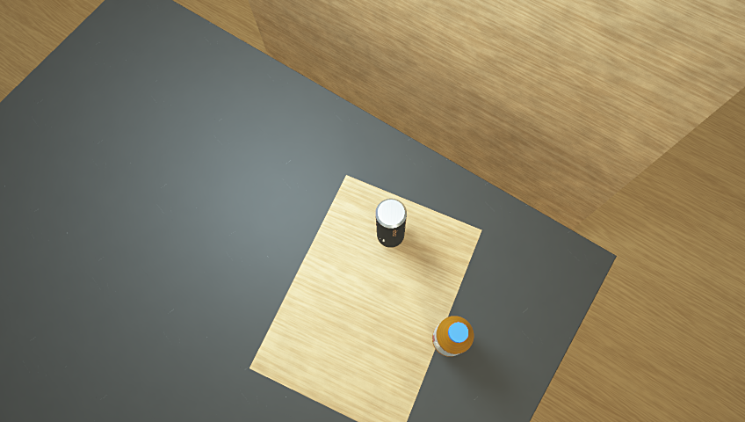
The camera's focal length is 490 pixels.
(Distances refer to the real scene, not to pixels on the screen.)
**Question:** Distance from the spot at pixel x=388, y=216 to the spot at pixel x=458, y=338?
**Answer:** Around 22.4cm

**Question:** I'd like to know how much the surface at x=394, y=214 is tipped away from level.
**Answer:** Around 0 degrees

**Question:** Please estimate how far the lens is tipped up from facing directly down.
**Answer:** Around 19 degrees

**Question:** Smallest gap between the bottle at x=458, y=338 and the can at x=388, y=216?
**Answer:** Around 16.4cm

